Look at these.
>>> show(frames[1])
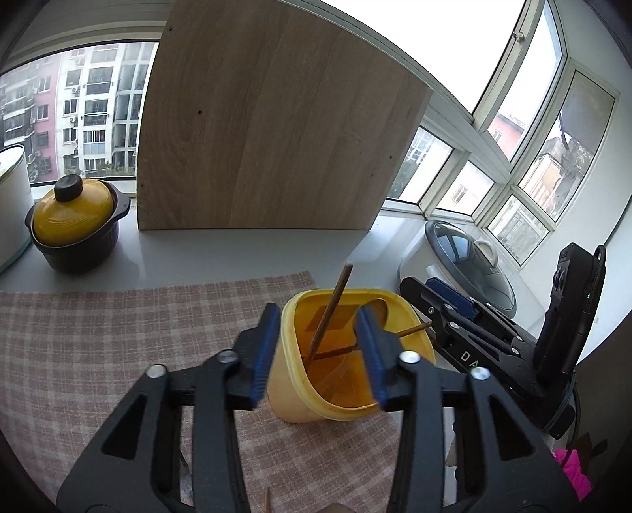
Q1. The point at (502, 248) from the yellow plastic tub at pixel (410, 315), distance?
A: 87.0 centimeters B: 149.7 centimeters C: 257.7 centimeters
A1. B

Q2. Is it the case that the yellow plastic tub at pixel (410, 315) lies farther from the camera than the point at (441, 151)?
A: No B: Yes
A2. A

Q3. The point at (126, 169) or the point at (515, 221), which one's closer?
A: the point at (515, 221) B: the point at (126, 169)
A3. B

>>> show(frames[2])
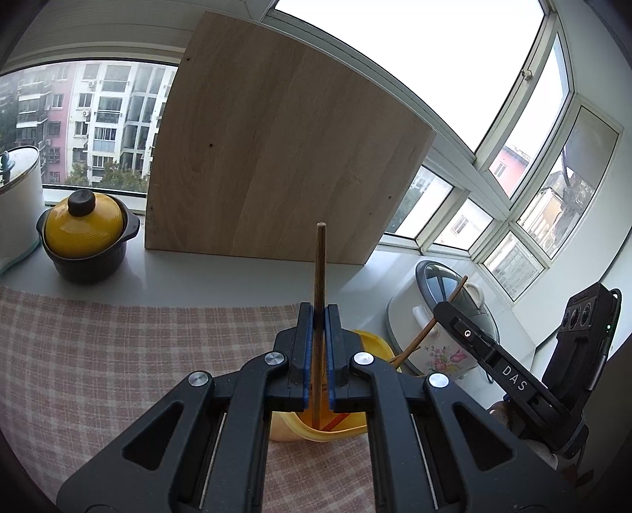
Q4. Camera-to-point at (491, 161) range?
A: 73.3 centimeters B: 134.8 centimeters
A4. A

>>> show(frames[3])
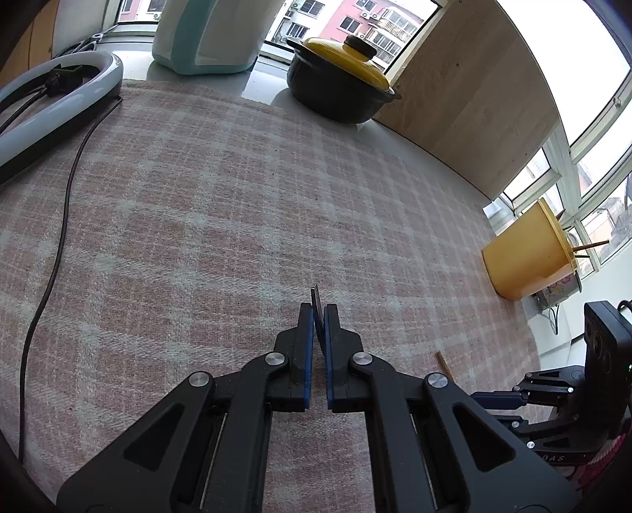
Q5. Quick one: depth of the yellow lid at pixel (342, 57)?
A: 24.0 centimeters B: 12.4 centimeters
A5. A

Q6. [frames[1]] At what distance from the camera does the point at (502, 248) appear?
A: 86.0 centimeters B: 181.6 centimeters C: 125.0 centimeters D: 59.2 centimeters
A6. C

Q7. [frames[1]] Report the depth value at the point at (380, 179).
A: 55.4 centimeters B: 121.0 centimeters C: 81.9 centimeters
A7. A

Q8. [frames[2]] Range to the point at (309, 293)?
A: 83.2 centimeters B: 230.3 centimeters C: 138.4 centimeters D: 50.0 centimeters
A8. D

